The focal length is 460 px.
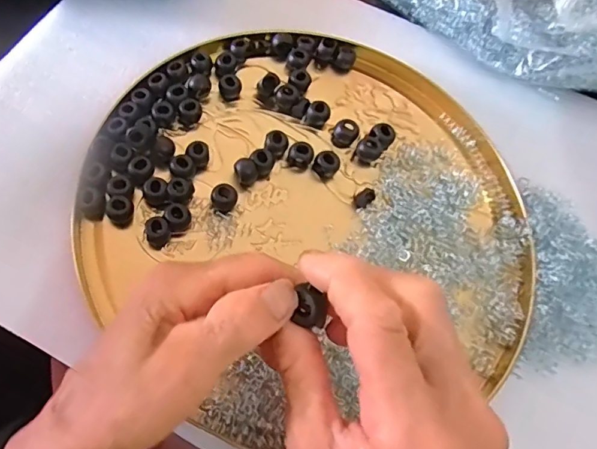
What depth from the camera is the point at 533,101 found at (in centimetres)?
43.2

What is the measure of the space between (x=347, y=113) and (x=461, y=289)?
0.474 feet

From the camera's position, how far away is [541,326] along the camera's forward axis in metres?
0.323

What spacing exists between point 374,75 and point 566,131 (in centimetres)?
16.7

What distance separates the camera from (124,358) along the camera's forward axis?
180 millimetres

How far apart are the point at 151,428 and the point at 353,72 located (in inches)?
11.73

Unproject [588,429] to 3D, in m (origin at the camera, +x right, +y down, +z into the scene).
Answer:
(0.158, 0.113, 0.311)

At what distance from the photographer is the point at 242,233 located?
307mm

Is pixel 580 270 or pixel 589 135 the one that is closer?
pixel 580 270

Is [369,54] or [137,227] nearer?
[137,227]

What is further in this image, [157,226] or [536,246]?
[536,246]

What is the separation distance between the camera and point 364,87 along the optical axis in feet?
1.224

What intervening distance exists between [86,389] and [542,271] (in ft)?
0.927

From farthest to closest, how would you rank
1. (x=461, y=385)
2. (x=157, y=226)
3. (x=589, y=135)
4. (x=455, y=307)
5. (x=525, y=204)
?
(x=589, y=135)
(x=525, y=204)
(x=455, y=307)
(x=157, y=226)
(x=461, y=385)

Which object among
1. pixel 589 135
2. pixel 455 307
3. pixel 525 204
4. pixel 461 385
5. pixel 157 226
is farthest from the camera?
pixel 589 135

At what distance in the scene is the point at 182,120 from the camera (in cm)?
32.5

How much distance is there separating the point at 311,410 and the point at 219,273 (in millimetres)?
64

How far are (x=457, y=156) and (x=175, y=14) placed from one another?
250 mm

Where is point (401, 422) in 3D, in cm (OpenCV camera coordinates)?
(3.1, 6.2, 16.5)

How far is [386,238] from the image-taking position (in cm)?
32.4

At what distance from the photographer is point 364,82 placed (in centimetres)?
37.5

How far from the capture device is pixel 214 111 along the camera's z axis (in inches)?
13.37

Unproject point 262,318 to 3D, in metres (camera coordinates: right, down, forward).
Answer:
(-0.016, 0.036, 0.189)
